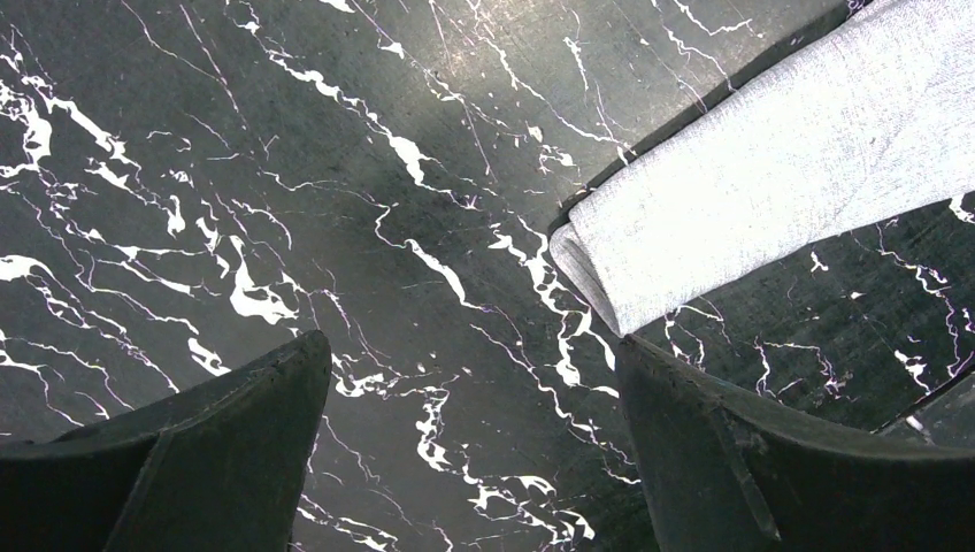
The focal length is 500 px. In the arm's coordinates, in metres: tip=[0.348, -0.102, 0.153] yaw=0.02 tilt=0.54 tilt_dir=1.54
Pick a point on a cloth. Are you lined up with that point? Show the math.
Cloth: at (830, 148)
Spot straight below the gripper: (465, 230)
Gap right in the picture ≈ 0.170 m
Gap up in the picture ≈ 0.050 m
Picture right, in the arm's axes = (cos(yaw), sin(yaw)) = (cos(0.02), sin(0.02)) = (1.000, 0.020)
Picture up, in the arm's axes = (-sin(yaw), cos(yaw)) = (-0.020, 1.000)
Move = gap right × picture right + gap up × picture up = 0.170 × (1.000, 0.020) + 0.050 × (-0.020, 1.000) = (0.169, 0.053) m
Target = tip + move = (0.348, -0.102) + (0.169, 0.053) = (0.517, -0.049) m
Length of the move = √(0.169² + 0.053²) = 0.177 m
Lined up (within 0.02 m)? 0.177 ≥ 0.02, so no
